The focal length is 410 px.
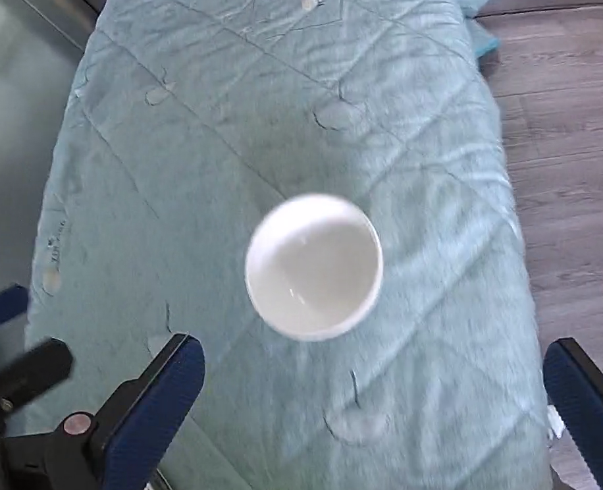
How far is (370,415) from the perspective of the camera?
0.842 feet

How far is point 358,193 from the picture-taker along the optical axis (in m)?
0.298

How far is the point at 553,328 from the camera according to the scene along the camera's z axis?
582 millimetres

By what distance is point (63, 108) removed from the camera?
859mm

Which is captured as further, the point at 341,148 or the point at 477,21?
the point at 477,21

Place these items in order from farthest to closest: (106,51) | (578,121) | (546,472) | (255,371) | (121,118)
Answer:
(578,121) > (106,51) > (121,118) > (255,371) > (546,472)

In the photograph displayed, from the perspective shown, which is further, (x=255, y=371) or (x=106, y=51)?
(x=106, y=51)

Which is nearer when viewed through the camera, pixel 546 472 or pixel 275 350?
pixel 546 472

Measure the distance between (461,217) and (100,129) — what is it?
1.439 feet

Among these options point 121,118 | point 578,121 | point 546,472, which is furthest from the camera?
point 578,121

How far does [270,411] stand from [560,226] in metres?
0.606

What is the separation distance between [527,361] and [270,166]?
250 mm

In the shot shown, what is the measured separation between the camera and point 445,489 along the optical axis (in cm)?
22.4

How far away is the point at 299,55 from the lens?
356 mm

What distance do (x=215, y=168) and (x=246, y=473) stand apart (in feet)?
0.861

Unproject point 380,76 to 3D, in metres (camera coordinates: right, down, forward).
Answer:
(0.064, -0.143, 0.315)

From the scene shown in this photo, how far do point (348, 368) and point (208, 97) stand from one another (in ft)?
0.963

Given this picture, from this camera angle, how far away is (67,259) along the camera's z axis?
1.378ft

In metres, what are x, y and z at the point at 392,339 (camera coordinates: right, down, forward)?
(0.060, 0.065, 0.264)

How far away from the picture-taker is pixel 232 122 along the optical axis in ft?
1.199

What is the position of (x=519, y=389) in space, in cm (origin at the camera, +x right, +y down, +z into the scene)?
(13.6, 9.7, 22.1)

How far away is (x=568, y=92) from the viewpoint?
2.137 ft

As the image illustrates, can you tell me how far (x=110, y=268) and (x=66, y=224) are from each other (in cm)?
11.3
